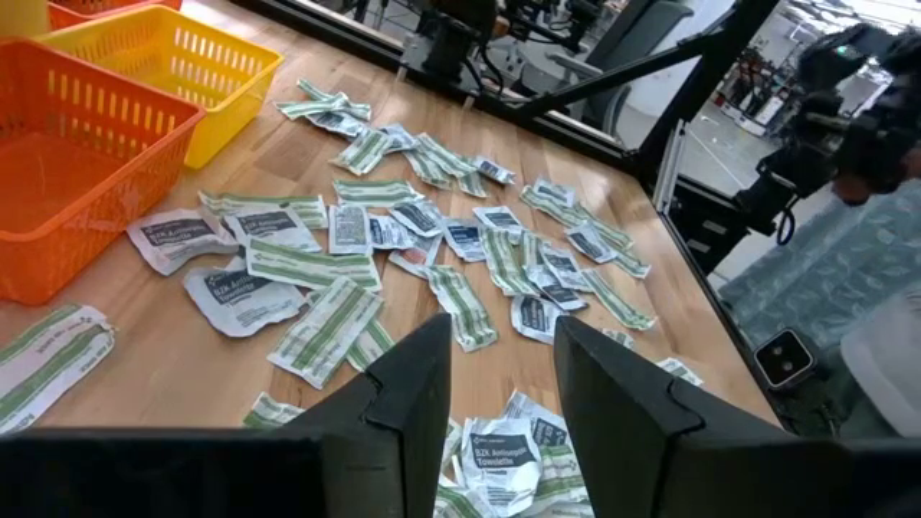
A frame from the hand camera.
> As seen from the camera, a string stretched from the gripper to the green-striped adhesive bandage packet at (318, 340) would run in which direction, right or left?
left
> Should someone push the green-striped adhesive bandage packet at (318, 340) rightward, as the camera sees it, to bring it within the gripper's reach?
yes
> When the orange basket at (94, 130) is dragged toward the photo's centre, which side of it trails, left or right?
left
